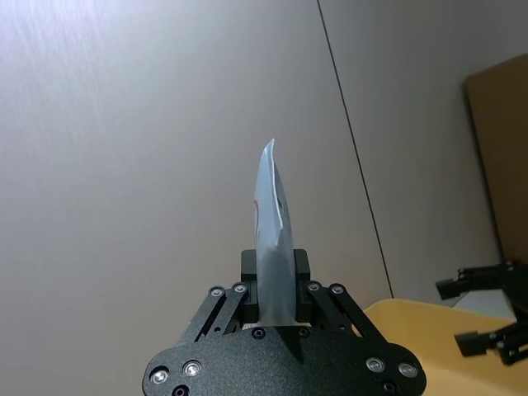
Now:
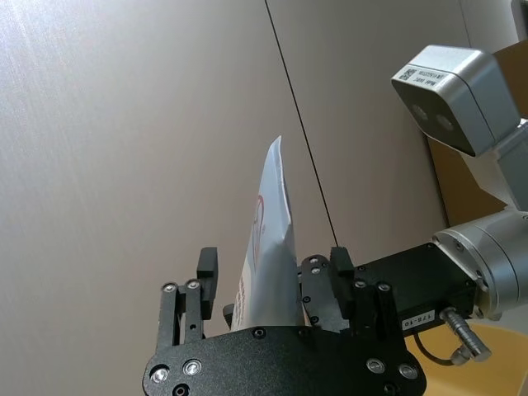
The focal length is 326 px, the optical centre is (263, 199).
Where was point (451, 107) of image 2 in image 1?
out of view
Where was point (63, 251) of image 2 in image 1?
[121, 224]
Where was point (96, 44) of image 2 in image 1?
[155, 32]
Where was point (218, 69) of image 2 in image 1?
[267, 57]
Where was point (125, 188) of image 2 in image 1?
[178, 168]
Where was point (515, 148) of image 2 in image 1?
out of view
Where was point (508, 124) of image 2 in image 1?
out of view
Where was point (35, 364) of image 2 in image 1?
[95, 325]
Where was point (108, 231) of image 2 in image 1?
[161, 208]
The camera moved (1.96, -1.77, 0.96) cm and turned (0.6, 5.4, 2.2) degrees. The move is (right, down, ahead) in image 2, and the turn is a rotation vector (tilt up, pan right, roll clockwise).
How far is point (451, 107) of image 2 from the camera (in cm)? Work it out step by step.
In image 1: out of view, so can't triangulate
Depth ≈ 12.7 cm
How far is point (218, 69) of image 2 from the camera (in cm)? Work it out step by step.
In image 1: (267, 57)
Lens distortion: small
Corrected for the turn = (267, 57) rotated by (-0.6, -5.4, -2.2) degrees = (231, 61)
Parallax in x = 231 − 218 = 13 px
Pixels from centre = 231 − 263 = -32 px
Depth = (focal length × move right − pixels from centre × move ahead) / parallax = (326 × 1.96 − (-32) × 0.96) / 13 = (638.96 − (-30.72)) / 13 = 669.68 / 13 = 51.5 cm
